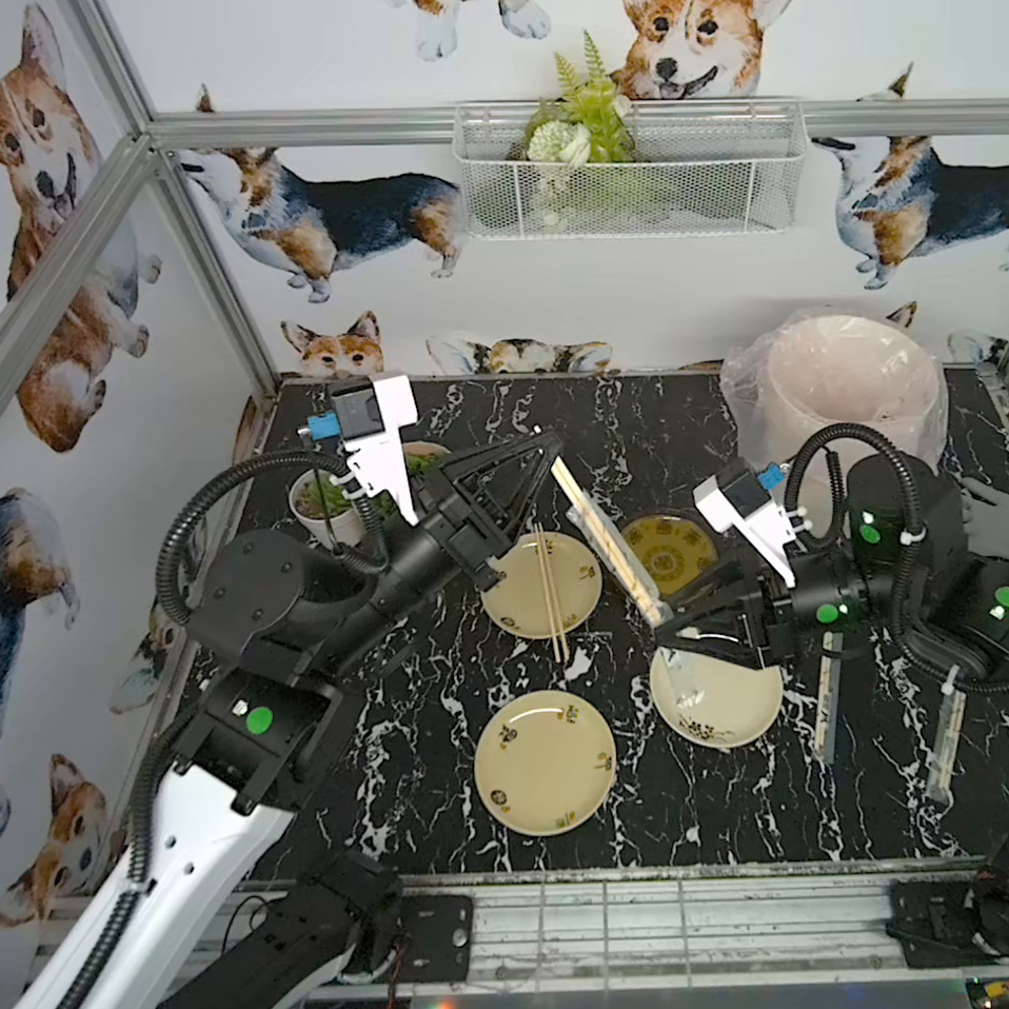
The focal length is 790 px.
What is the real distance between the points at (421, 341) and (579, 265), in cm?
29.4
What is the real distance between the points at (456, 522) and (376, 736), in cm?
53.0
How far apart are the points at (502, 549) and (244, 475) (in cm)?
17.1
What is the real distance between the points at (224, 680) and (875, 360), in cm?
76.6
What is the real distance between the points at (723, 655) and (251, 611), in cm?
32.5
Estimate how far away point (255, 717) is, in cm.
45.9
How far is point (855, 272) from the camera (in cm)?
115.9
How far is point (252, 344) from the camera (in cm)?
119.0
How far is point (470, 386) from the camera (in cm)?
124.2
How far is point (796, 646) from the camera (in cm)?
54.7
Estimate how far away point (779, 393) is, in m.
0.884
